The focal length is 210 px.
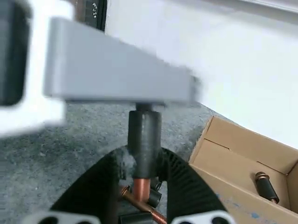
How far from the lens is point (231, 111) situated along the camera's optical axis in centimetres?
48.5

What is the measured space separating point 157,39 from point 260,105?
31.0 centimetres

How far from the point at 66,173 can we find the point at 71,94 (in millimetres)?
225

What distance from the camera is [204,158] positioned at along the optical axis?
0.348 meters

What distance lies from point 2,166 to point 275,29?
1.595 ft

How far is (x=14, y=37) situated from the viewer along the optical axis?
6.5 cm

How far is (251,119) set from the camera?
18.17 inches

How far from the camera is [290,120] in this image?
0.413 metres

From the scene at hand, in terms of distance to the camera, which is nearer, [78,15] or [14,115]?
[14,115]

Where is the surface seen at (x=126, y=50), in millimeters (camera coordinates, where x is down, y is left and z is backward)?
(-25, 11, -84)

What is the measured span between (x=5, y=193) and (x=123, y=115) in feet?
0.714

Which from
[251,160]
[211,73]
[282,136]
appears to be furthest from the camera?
[211,73]

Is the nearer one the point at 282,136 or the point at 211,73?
the point at 282,136

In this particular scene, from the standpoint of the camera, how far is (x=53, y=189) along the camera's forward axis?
9.51 inches

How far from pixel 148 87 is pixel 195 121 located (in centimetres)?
36.6

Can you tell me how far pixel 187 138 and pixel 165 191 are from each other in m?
0.131

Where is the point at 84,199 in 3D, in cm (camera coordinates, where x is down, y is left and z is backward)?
(3.4, 2.8, -8.2)

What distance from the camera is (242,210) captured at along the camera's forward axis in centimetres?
24.5

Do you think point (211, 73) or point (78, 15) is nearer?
point (211, 73)

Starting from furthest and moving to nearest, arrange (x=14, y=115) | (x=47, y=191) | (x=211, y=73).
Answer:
(x=211, y=73), (x=47, y=191), (x=14, y=115)

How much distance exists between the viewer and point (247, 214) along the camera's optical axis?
0.243 meters

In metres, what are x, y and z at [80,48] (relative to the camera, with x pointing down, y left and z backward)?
(-0.022, 0.025, -0.072)

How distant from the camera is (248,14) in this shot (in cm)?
41.8
